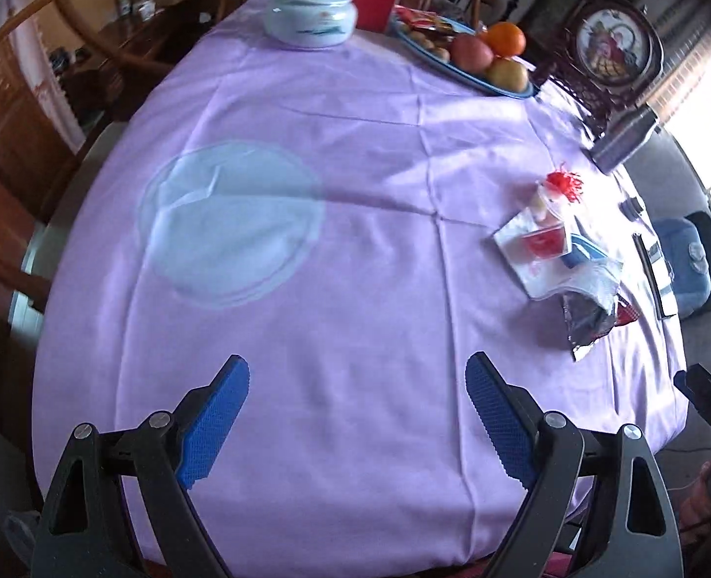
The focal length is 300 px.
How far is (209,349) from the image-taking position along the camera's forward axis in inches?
7.09

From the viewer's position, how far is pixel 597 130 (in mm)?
468

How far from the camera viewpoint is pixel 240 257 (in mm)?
207

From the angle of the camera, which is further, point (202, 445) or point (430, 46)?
point (430, 46)

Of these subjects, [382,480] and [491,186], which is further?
[491,186]

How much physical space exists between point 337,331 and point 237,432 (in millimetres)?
96

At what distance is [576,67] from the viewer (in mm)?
377

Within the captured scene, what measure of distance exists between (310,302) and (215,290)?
0.068m

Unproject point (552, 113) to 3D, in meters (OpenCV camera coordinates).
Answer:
(0.411, -0.360, 0.453)

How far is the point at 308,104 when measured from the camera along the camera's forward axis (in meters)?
0.277

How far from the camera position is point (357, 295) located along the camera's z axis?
21.9cm

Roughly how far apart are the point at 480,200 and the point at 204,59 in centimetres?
38.7

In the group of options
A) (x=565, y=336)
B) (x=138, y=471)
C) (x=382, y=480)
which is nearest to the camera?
(x=138, y=471)

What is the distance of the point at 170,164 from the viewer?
8.45 inches

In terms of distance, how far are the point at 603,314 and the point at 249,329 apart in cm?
31.7

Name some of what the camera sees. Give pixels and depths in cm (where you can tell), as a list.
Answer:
- frilly red scrap [564, 182]: 28.7 cm
- clear plastic cup [546, 206]
- blue fruit plate [499, 86]: 39.8 cm
- pale lidded bowl [310, 14]
- white packet [528, 255]: 27.4 cm

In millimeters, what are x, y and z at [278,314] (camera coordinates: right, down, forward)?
(-52, 18, 200)

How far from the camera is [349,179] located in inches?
9.97
